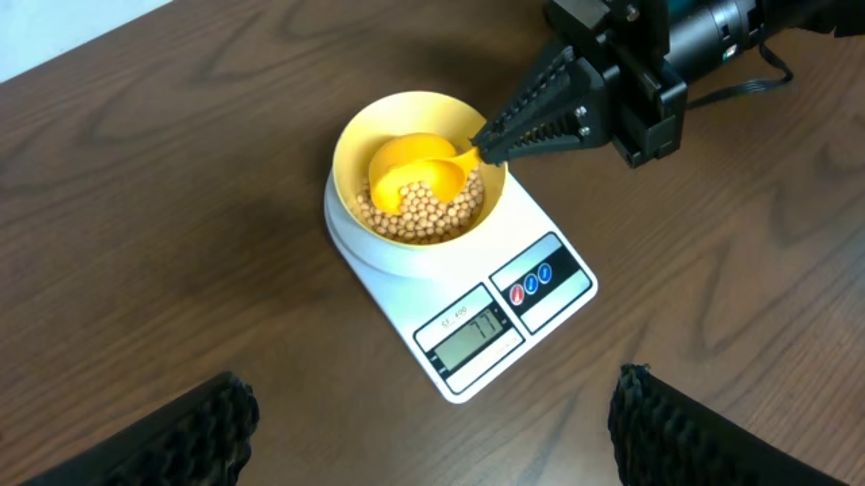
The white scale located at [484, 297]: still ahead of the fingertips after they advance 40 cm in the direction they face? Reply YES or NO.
NO

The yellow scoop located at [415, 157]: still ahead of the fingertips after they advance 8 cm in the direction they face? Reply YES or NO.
YES

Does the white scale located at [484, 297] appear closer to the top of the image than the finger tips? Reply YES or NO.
YES.

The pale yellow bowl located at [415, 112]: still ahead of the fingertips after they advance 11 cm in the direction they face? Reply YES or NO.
YES

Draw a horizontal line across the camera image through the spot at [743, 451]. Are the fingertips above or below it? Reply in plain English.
In the camera image, the fingertips are above the spot at [743, 451].

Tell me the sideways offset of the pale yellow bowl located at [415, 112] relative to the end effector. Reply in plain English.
Relative to the jaws, the side-to-side position of the pale yellow bowl located at [415, 112] is 1.6 cm to the left.

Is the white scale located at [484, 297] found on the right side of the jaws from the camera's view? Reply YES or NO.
YES

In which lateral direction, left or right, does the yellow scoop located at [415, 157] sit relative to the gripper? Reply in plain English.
For alignment with the yellow scoop located at [415, 157], the direction of travel is left.

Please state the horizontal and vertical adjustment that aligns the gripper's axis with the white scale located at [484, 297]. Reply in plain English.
To center the white scale located at [484, 297] on the tool axis, the gripper moves 3.6 cm to the right and 11.3 cm down.

